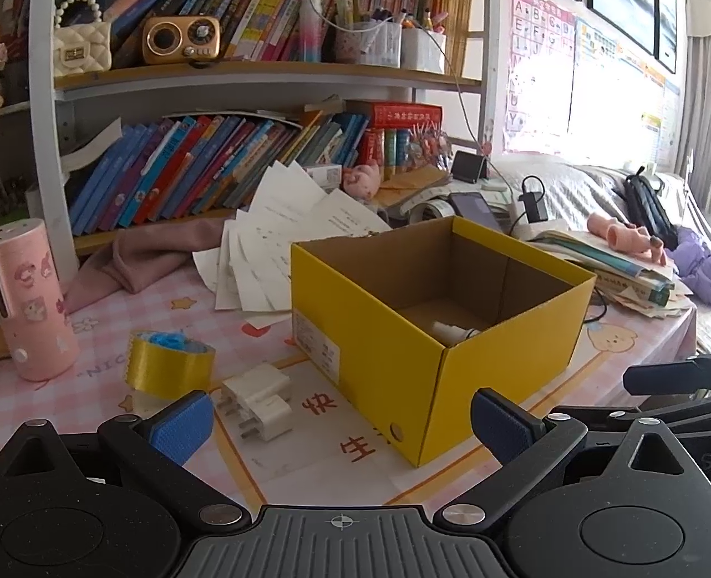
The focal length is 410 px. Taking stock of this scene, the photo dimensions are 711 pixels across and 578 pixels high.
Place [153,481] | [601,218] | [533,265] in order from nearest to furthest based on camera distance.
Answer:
[153,481] → [533,265] → [601,218]

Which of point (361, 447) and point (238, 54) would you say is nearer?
point (361, 447)

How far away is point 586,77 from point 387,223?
1567mm

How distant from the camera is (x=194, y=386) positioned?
334mm

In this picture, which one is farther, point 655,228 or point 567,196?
point 655,228

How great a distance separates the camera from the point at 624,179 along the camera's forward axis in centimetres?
166.6

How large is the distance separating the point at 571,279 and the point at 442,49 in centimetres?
65.5

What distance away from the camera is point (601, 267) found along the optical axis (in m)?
0.610

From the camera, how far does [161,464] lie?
7.3 centimetres

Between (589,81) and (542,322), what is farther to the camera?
(589,81)

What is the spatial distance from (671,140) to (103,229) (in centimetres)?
364.8

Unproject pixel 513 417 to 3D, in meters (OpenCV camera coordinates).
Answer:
(0.045, 0.036, 0.108)

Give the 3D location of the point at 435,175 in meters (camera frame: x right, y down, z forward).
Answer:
(0.171, -0.244, 0.856)

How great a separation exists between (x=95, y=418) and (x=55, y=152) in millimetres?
439

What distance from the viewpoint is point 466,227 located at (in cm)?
51.6

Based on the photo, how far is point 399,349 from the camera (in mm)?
296

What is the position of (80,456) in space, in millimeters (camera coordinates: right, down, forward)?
(-65, 40, 77)

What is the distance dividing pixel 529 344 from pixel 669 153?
338.3 centimetres

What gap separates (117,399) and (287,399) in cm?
17.4

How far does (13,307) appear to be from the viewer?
311 mm

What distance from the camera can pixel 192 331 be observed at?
0.471m

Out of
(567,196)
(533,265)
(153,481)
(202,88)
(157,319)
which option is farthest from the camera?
(567,196)

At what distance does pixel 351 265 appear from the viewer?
464 millimetres
